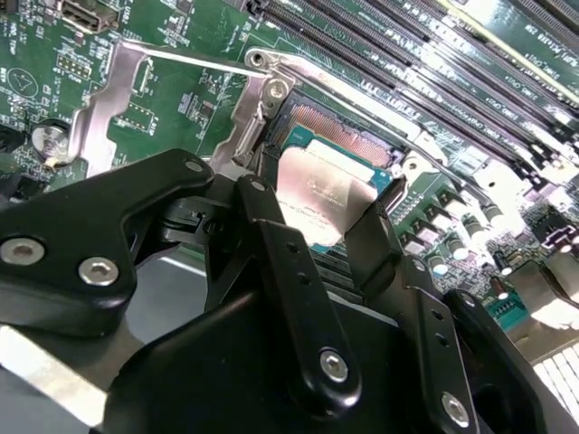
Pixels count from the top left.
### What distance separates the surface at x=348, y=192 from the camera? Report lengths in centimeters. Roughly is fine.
approximately 15cm

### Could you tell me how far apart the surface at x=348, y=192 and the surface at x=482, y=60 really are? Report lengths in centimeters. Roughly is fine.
approximately 7cm

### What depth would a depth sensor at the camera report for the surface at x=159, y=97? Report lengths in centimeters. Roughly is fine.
approximately 16cm

